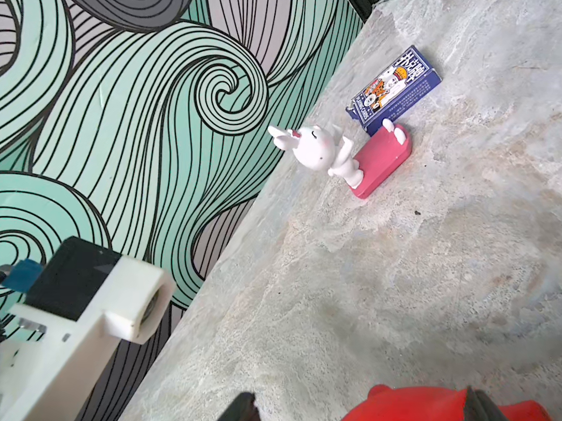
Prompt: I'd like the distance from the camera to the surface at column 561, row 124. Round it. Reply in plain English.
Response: From where the picture was taken, the surface at column 561, row 124 is about 22 cm away.

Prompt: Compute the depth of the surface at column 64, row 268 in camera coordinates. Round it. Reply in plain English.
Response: The surface at column 64, row 268 sits 17 cm from the camera.

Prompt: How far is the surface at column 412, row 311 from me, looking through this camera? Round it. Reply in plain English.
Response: In this image, the depth of the surface at column 412, row 311 is roughly 24 cm.

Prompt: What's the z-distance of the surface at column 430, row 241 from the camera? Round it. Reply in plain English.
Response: In this image, the depth of the surface at column 430, row 241 is roughly 25 cm.

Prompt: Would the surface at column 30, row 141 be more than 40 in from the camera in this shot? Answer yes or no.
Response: No

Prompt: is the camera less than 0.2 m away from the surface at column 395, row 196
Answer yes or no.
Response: No

